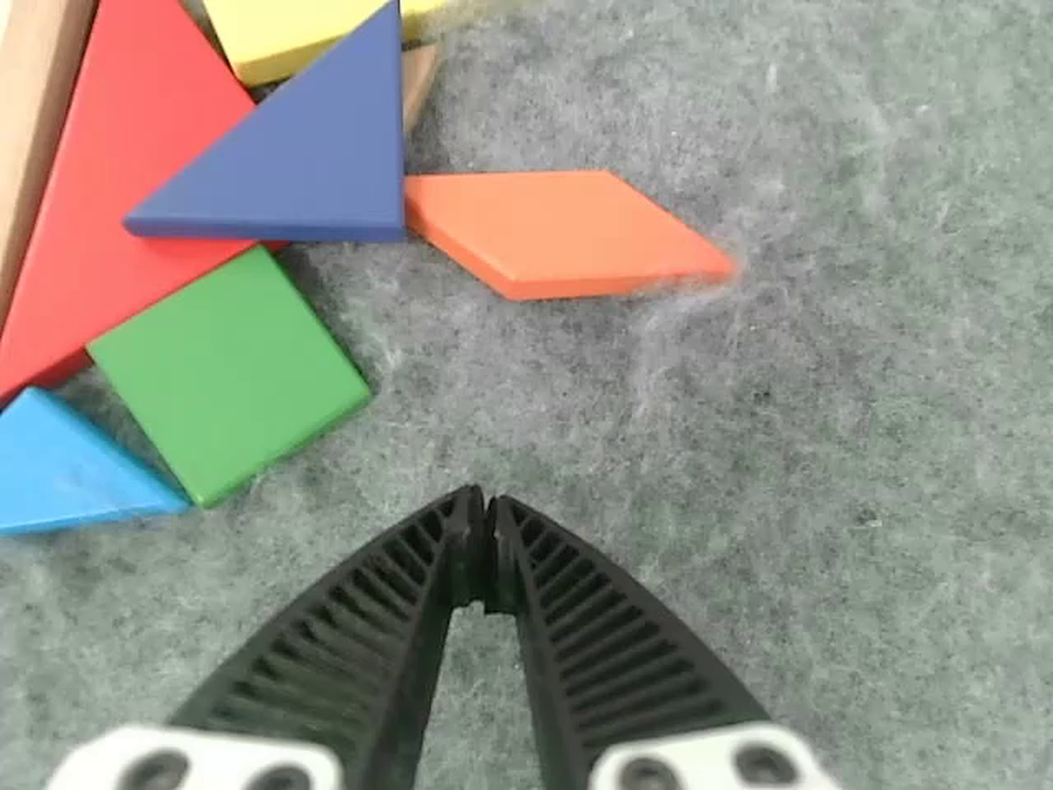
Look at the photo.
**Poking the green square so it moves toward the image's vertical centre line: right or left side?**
Left.

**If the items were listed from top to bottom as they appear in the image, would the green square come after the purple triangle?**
Yes.

